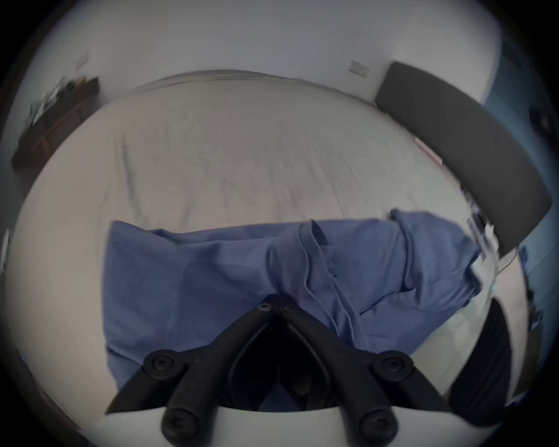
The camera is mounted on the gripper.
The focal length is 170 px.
Question: Depth reading at the point at (x=386, y=328)?
Answer: about 0.118 m

Question: Of the point at (x=232, y=184) and the point at (x=272, y=134), which sits deeper in the scene?
Answer: the point at (x=272, y=134)

Question: Give the 3D distance separating the point at (x=187, y=321) and the point at (x=232, y=184).
Answer: about 0.144 m

Question: From the camera's point of view, which is nearer: the point at (x=187, y=321) or the point at (x=251, y=179)?
Answer: the point at (x=187, y=321)

Question: What depth would a depth sensor at the camera report for the point at (x=316, y=217)?
Answer: about 0.173 m

